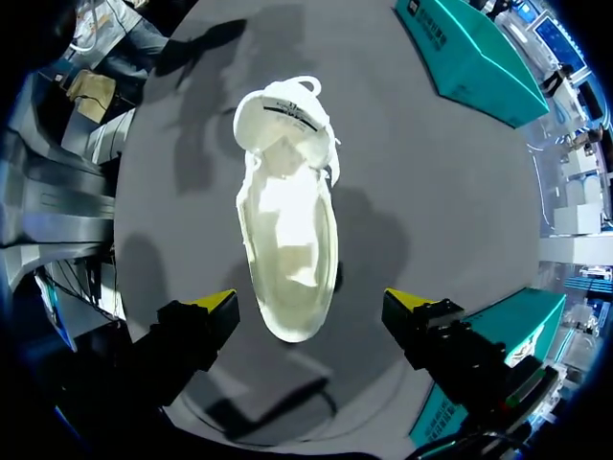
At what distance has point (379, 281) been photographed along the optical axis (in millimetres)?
254

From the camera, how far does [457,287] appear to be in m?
0.26

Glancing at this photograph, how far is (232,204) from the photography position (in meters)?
0.26

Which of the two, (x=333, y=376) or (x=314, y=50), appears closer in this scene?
(x=333, y=376)

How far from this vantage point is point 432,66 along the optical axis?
0.26 meters

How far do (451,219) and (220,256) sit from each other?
1.122 ft

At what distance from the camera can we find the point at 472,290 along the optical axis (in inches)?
10.03

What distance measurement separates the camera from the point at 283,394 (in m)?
0.24

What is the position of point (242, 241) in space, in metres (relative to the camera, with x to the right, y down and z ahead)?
(-0.088, 0.027, 0.252)

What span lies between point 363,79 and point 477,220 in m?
0.31

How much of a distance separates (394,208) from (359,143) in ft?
0.33

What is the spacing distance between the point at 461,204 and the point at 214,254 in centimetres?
38.0

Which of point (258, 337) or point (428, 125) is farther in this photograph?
point (428, 125)

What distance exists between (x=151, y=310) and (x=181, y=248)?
142 mm

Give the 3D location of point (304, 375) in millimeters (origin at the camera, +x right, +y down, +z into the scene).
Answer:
(-11, 235, 244)

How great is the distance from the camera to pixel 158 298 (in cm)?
24.3

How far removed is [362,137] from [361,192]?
0.08 metres

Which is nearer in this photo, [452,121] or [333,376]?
[333,376]

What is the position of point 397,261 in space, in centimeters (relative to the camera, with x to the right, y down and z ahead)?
(11.7, 5.5, 25.6)

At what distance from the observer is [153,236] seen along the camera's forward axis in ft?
0.82

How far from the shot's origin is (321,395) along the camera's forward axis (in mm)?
241
